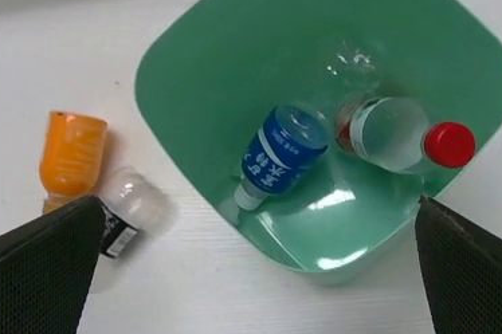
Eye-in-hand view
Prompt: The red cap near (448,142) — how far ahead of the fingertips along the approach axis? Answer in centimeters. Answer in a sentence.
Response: Along the tool axis, the red cap near (448,142) sits beyond the tool tip by 14.7 cm.

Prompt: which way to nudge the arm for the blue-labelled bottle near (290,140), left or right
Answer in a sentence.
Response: Relative to my fingers, the blue-labelled bottle near (290,140) is on my right.

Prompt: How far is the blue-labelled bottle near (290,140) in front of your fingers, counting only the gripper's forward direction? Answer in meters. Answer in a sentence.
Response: The blue-labelled bottle near (290,140) lies ahead of the gripper tips, along the gripper axis, by 0.226 m.

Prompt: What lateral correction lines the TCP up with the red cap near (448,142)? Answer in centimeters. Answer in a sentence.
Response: Relative to the jaws, the side-to-side position of the red cap near (448,142) is 11.8 cm right.

